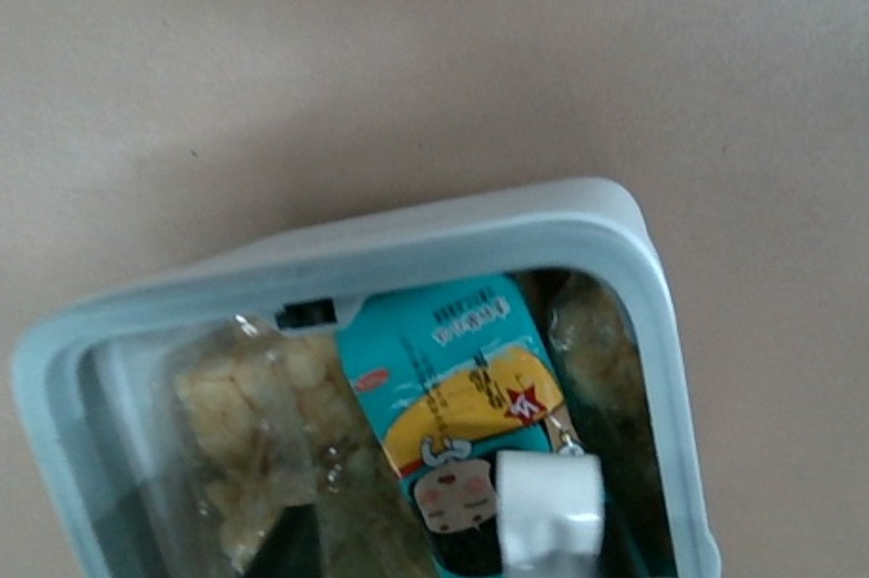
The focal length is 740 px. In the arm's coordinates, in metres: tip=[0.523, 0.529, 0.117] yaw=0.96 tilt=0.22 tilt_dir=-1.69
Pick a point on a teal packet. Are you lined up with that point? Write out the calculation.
Teal packet: at (445, 362)
Spot straight below the gripper: (463, 508)
Error right in the picture ≈ -0.005 m
Error up in the picture ≈ 0.034 m
Picture right, in the arm's axes = (cos(yaw), sin(yaw)) = (cos(0.96), sin(0.96)) = (0.574, 0.819)
Picture up, in the arm's axes = (-sin(yaw), cos(yaw)) = (-0.819, 0.574)
Move = error right × picture right + error up × picture up = -0.005 × (0.574, 0.819) + 0.034 × (-0.819, 0.574) = (-0.031, 0.015) m
Target = tip + move = (0.523, 0.529) + (-0.031, 0.015) = (0.492, 0.544) m
Length of the move = √((-0.031)² + 0.015²) = 0.034 m
Lined up (within 0.02 m)? 0.034 ≥ 0.02, so no
